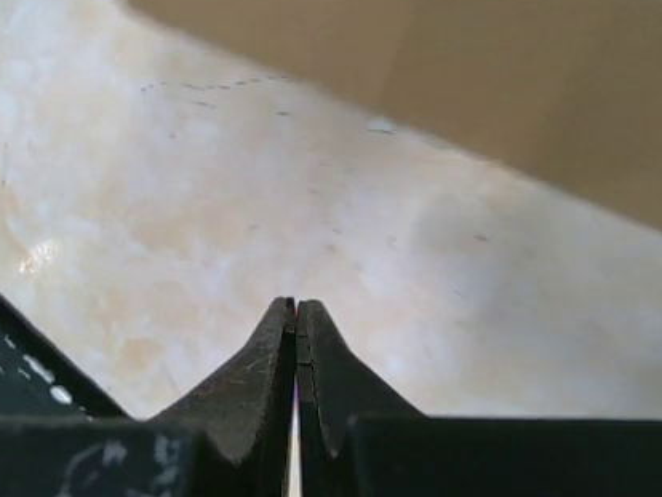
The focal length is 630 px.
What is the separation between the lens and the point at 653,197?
0.17m

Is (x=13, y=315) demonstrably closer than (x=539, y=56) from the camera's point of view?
No

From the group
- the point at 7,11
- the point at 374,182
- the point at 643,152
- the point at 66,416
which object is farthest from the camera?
the point at 66,416

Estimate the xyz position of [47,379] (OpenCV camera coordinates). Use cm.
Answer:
(-13.2, 6.1, 28.6)

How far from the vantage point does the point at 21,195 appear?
0.27 m

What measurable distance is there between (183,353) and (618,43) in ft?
0.61

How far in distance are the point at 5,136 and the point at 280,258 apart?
146 millimetres

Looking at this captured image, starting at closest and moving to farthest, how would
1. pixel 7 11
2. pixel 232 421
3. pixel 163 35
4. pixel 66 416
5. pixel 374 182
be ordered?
pixel 232 421
pixel 374 182
pixel 163 35
pixel 7 11
pixel 66 416

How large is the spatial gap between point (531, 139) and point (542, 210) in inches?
0.81

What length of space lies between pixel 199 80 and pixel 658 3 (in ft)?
0.48

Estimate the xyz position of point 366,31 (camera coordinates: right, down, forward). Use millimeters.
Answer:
(11, -68, 196)

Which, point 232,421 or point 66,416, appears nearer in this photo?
point 232,421

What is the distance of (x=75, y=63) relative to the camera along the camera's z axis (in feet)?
0.81

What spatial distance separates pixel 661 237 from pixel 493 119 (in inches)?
2.22

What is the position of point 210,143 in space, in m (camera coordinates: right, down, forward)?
(-0.044, -0.039, 0.228)

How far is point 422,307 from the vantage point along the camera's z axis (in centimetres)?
20.5

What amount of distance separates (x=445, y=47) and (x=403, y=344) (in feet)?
0.31

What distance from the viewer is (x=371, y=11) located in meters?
0.20

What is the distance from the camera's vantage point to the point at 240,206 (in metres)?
0.23

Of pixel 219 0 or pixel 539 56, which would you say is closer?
pixel 539 56

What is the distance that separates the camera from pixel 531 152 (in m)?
0.18

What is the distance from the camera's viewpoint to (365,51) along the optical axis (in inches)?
7.79

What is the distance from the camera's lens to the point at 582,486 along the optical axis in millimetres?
32
